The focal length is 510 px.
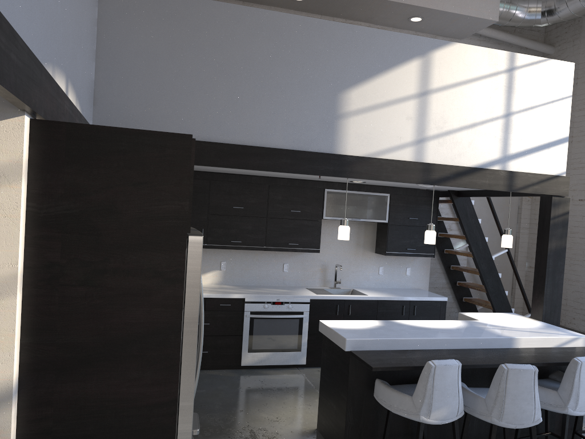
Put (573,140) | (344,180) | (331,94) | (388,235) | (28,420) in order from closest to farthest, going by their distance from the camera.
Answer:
(28,420) → (331,94) → (344,180) → (388,235) → (573,140)

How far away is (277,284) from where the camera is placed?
6.65 meters

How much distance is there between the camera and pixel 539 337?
428 centimetres

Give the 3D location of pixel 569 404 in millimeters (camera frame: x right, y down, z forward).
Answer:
(2028, 1301, 3712)

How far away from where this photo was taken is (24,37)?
1737 millimetres

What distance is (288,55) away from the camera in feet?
13.6

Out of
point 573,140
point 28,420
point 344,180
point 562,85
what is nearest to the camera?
point 28,420

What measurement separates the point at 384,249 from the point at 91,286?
5.11m

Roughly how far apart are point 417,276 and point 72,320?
5.84 meters

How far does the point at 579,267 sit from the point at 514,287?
119 cm

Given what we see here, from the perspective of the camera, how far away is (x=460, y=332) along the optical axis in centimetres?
427

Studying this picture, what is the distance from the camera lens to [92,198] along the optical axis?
6.59 feet

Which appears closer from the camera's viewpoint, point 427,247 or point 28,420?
point 28,420

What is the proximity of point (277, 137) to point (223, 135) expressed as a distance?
45 centimetres

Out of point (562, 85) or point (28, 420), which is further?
point (562, 85)

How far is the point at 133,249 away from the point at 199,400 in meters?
3.26

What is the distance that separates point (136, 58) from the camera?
384 cm

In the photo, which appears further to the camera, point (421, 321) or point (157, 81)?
point (421, 321)

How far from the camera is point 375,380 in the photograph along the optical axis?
3778mm

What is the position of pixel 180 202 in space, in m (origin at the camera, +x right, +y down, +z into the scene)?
(-0.46, -0.10, 2.10)

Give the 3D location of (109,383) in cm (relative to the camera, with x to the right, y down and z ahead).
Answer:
(-75, 64, 206)

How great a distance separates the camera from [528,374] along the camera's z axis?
3.44 meters

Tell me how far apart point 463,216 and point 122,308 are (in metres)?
5.53
